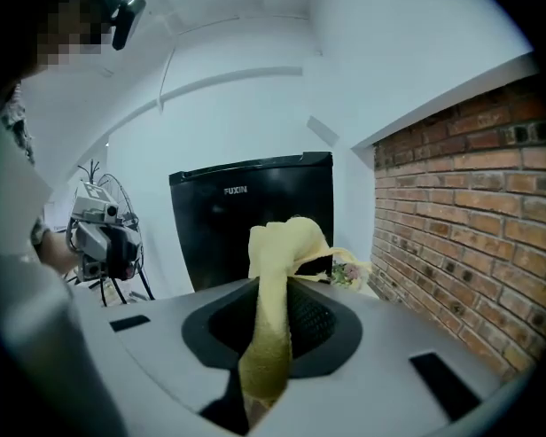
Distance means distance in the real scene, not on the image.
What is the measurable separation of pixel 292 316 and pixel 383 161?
875mm

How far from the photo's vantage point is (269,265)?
0.106 meters

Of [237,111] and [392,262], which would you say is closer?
[392,262]

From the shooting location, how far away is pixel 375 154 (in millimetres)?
645

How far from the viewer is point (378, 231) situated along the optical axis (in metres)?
0.689

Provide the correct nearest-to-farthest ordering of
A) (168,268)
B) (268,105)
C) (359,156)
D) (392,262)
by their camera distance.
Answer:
(392,262), (359,156), (268,105), (168,268)

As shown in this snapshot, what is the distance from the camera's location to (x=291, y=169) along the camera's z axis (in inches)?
10.27

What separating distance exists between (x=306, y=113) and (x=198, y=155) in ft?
2.849

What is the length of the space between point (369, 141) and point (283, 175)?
643 mm

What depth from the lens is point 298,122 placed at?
0.826m

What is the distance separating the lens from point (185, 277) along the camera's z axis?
41.60 inches

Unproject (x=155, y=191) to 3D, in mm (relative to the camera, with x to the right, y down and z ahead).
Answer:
(-1028, -234, 942)

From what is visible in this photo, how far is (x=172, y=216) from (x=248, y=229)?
1039 millimetres

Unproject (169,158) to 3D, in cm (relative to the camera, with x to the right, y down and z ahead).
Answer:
(-85.9, -49.5, 89.5)

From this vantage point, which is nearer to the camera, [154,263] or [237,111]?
[237,111]

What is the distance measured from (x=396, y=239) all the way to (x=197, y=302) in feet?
2.719

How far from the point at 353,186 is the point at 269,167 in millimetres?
684

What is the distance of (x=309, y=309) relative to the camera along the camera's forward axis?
0.076 m

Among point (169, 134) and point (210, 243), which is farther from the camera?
point (169, 134)

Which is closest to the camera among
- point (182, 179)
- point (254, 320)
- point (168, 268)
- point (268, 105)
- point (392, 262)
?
point (254, 320)

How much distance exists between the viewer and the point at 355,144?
610 millimetres

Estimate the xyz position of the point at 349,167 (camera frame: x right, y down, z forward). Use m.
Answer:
(0.465, -0.306, 0.715)

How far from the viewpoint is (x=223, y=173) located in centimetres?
27.9
